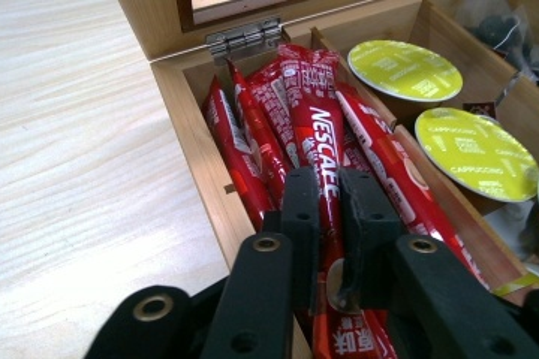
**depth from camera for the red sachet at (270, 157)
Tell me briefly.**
I'd say 4.4 inches.

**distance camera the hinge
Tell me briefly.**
The camera is 6.0 inches from the hinge.

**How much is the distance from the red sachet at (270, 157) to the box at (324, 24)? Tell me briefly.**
About 3.5 inches, straight-line.

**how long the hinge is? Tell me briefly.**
Roughly 1.4 inches at its longest.

